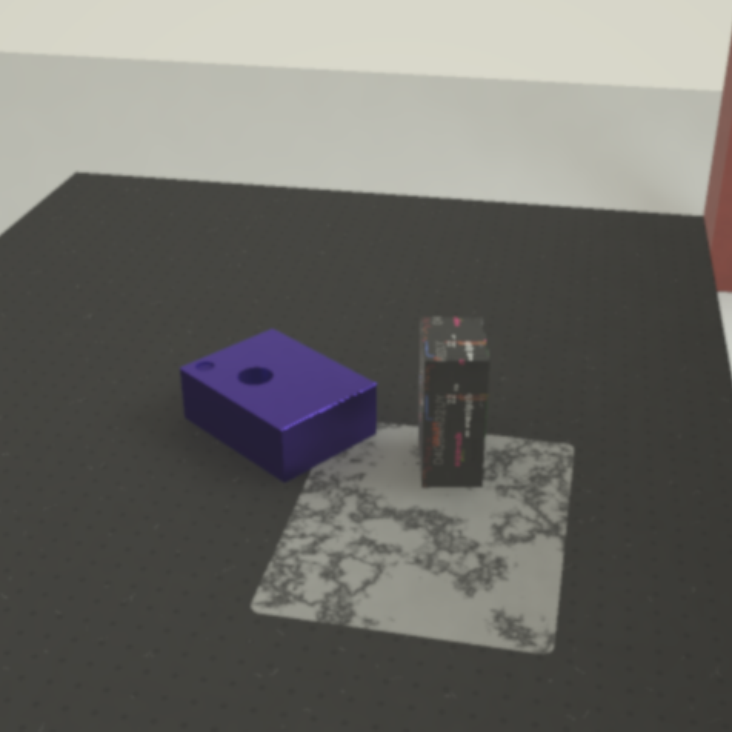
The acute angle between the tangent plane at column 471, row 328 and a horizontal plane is 0°.
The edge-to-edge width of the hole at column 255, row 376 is 35 mm.
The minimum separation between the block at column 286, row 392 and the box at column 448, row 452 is 42 mm.
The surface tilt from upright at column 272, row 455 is 0°.
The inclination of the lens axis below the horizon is 30°.
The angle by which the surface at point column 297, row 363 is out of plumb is 90°.
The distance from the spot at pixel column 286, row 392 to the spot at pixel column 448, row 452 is 167 mm.
